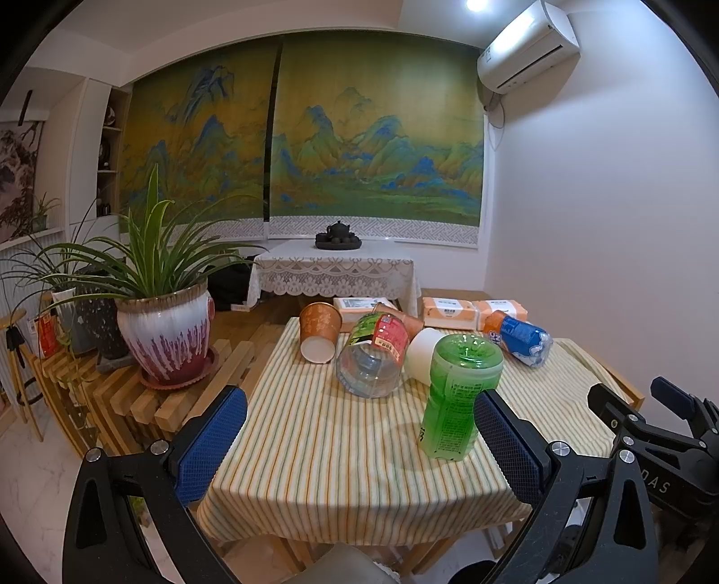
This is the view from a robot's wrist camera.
Pick the item nearer the photo's right edge: the orange paper cup or the blue-labelled bottle seen at column 521, row 337? -> the blue-labelled bottle
Which of the orange paper cup or the green bottle seen at column 456, row 395 would come nearer the other if slid rightward in the camera's view? -> the orange paper cup
Would an on-camera flash light the green bottle seen at column 456, row 395 more strongly than the blue-labelled bottle seen at column 521, row 337? -> yes
Which sits closer to the frame's left border: the potted plant or the green bottle seen at column 456, row 395? -> the potted plant
Packing a shelf left to right in the order shown in the photo, does the potted plant go in after or before the blue-labelled bottle seen at column 521, row 337? -> before
